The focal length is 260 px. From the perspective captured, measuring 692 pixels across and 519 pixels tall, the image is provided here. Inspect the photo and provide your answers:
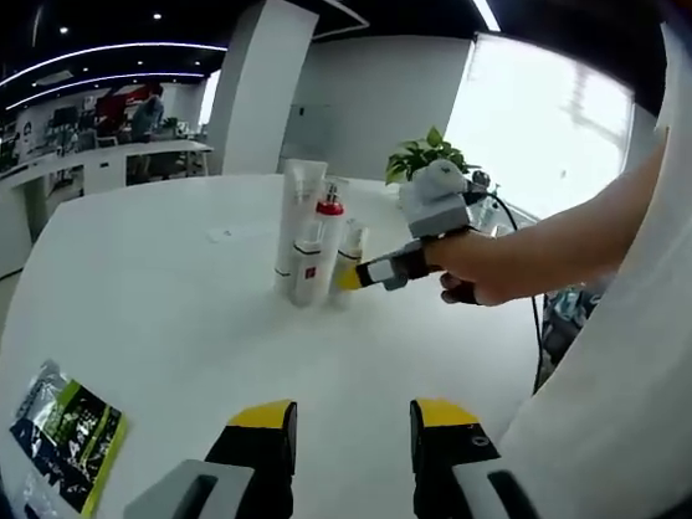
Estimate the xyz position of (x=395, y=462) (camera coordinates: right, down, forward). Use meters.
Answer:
(0.043, 0.176, 0.176)

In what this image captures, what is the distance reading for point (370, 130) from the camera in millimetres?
2716

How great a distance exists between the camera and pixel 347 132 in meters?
2.893

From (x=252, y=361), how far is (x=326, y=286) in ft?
0.501

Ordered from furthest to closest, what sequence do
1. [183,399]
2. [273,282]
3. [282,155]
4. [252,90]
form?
[282,155] → [252,90] → [273,282] → [183,399]

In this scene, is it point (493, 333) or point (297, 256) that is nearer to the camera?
point (297, 256)

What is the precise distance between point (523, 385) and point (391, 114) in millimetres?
2856

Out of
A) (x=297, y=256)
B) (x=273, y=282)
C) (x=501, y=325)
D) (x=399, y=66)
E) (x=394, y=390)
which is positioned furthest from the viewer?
(x=399, y=66)

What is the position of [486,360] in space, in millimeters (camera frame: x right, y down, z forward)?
(207, 145, 326)

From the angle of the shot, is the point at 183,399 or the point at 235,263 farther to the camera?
the point at 235,263

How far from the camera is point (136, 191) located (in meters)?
0.629

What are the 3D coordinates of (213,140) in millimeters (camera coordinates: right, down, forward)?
(-1438, -1321, 2394)

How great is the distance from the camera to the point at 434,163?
0.785 feet

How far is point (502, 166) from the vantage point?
1991 millimetres

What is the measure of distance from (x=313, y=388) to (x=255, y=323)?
0.111 m

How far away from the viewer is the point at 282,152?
3516mm

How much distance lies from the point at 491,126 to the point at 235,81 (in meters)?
2.491

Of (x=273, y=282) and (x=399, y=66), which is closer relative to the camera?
(x=273, y=282)

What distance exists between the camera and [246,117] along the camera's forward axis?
2.254 meters

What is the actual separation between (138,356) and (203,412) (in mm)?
102

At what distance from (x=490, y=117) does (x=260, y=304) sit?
259.6 centimetres

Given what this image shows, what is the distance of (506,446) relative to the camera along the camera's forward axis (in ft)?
0.629

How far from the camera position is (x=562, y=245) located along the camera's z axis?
16.8 cm
